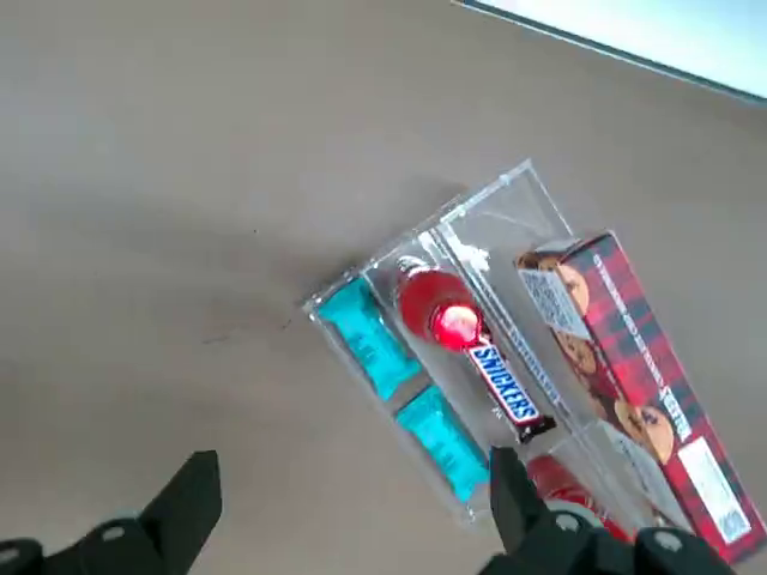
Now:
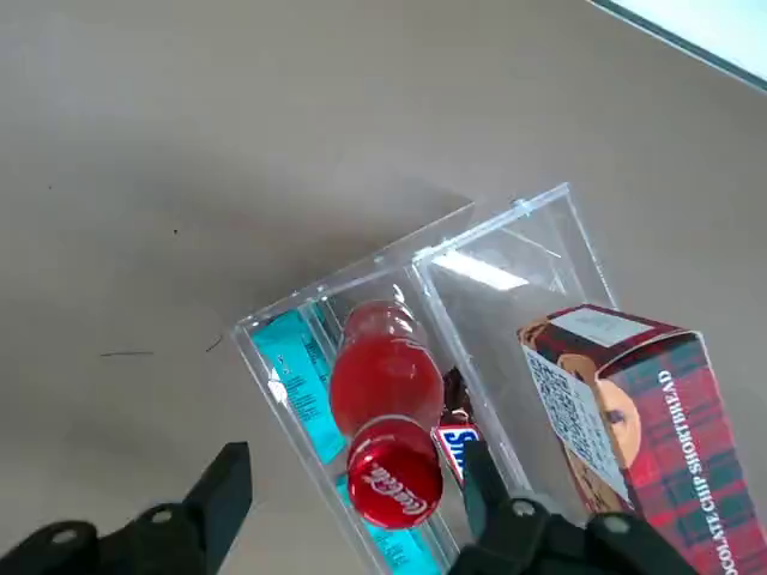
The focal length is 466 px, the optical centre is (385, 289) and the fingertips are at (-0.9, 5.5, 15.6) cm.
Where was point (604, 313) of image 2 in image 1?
[563, 236]
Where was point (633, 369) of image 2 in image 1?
[578, 257]
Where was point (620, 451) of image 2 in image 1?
[579, 306]
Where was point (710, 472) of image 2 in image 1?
[631, 311]
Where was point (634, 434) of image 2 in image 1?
[584, 294]
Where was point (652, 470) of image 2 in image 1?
[598, 313]
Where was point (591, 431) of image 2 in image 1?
[564, 304]
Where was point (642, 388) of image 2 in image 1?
[585, 268]
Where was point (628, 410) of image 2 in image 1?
[579, 280]
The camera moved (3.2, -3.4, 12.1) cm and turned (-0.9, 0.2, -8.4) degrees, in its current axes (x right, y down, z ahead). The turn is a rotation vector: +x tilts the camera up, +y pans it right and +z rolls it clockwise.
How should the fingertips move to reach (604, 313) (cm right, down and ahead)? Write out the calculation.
In image 1: (563, 236)
Lens distortion: small
Without the rotation = (563, 236) rotated by (0.9, -0.2, 8.4) degrees = (568, 255)
Disparity in y = 255 - 313 = -58 px
Pixels from centre = 255 - 289 = -34 px
Depth = (focal length · move down - pixels from centre · move ahead) / disparity = (466 · (-3.4) - (-34) · 12.1) / (-58) = (-1584.4 - (-411.4)) / (-58) = -1173 / (-58) = 20.2 cm
Right of the camera = (x - centre x) · depth / focal length = (604 - 385) · 20.2 / 466 = 9.5 cm
Down from the camera = (y - centre y) · depth / focal length = (313 - 289) · 20.2 / 466 = 1.0 cm
From the fingertips = (right, down, depth) - fingertips = (9.5, 1.0, 20.2) - (-0.9, 5.5, 15.6) = (10.4, -4.5, 4.6) cm
If I closed now, would that point be between the fingertips? no
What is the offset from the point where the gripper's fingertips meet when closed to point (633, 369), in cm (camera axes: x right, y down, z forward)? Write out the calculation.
In image 1: (578, 257)
Lens distortion: small
Without the rotation = (578, 257) rotated by (0.9, -0.2, 8.4) degrees = (579, 278)
Disparity in y = 278 - 369 = -91 px
Pixels from centre = 278 - 289 = -11 px
Depth = (focal length · move down - pixels from centre · move ahead) / disparity = (466 · (-3.4) - (-11) · 12.1) / (-91) = (-1584.4 - (-133.1)) / (-91) = -1451.3 / (-91) = 15.9 cm
Right of the camera ≈ 8.6 cm
Down from the camera ≈ 2.8 cm
From the fingertips = (right, down, depth) - fingertips = (8.6, 2.8, 15.9) - (-0.9, 5.5, 15.6) = (9.5, -2.7, 0.3) cm
If I closed now, would that point be between the fingertips? no
